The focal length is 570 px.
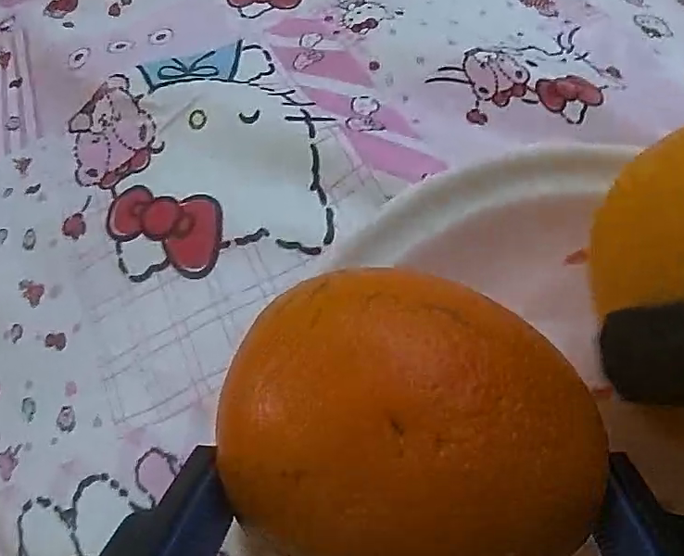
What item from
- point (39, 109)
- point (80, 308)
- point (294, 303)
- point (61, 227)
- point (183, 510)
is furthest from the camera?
point (39, 109)

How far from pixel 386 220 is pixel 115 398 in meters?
0.107

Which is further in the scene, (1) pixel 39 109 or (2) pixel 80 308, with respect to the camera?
(1) pixel 39 109

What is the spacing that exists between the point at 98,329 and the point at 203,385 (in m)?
0.049

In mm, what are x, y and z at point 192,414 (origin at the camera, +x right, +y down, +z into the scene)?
(-48, 43, 174)

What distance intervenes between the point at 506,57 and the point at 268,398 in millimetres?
184

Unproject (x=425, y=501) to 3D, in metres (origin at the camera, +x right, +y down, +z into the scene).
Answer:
(0.013, 0.035, 0.085)

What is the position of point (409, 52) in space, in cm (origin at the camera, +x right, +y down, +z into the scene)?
(2.7, -9.7, 23.2)

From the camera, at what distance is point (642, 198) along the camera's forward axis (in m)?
0.105

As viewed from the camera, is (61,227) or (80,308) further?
(61,227)

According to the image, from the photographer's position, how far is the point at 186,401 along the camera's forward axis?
0.578 feet

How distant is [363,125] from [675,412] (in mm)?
156

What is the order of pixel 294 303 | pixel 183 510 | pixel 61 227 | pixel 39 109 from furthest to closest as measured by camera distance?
1. pixel 39 109
2. pixel 61 227
3. pixel 294 303
4. pixel 183 510

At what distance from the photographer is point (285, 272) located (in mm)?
192

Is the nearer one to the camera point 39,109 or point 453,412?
point 453,412

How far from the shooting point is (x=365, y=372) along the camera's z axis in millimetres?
93

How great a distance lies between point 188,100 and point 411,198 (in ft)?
0.407

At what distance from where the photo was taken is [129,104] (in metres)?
0.246

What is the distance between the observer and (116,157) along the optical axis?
0.232 metres

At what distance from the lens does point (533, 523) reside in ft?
0.281

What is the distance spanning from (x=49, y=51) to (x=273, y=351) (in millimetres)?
281

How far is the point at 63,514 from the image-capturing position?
0.162 meters

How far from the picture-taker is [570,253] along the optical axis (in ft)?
0.573
